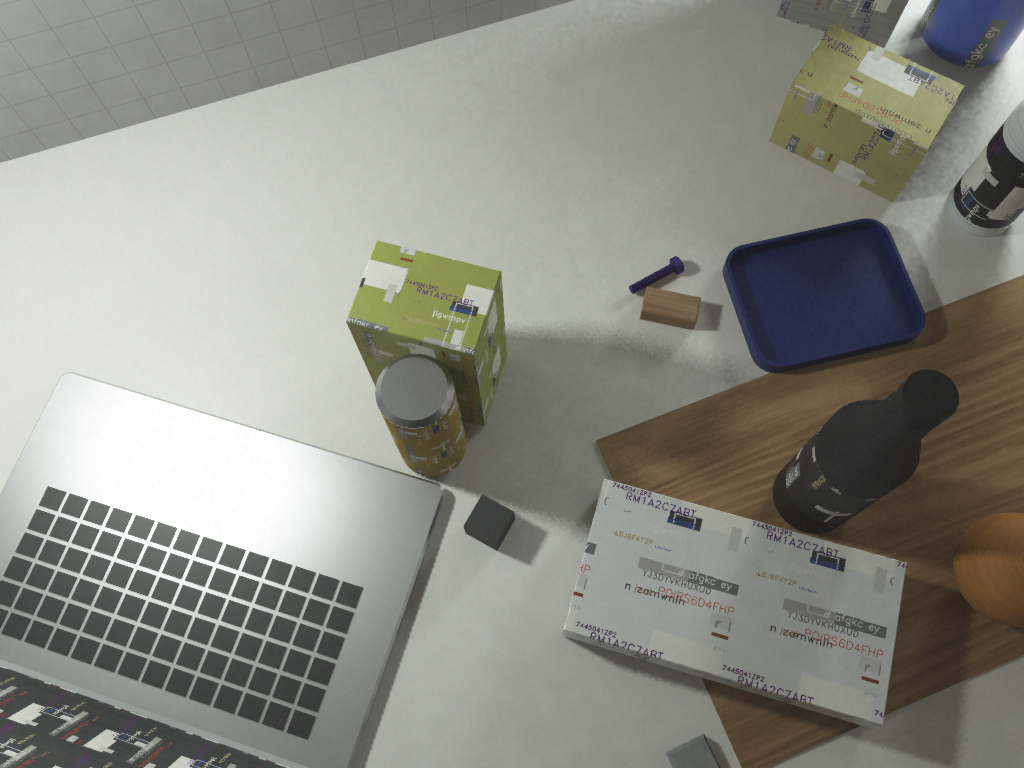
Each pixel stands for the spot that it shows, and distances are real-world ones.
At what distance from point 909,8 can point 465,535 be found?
0.653 meters

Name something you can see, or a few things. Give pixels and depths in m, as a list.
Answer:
- bottle [862,453]: 0.567 m
- box [864,112]: 0.753 m

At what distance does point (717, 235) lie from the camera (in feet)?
2.648

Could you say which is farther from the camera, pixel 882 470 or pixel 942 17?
pixel 942 17

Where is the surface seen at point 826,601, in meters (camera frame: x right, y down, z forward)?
(0.222, 0.153, 0.657)

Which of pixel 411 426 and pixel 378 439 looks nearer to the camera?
pixel 411 426

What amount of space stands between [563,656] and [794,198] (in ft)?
1.444

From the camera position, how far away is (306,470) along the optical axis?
28.67 inches

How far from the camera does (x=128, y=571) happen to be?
0.702 metres

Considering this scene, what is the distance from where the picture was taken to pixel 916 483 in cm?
72.5

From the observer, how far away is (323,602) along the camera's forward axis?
0.692 meters

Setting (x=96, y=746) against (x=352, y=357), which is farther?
(x=352, y=357)

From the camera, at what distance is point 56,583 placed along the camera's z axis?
0.700 m

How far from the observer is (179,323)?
78.8 cm

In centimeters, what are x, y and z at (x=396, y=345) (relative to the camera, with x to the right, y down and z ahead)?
(-7.8, -2.6, 63.3)

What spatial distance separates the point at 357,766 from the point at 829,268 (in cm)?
54.4

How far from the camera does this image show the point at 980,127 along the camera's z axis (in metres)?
0.840

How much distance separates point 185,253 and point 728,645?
0.550m
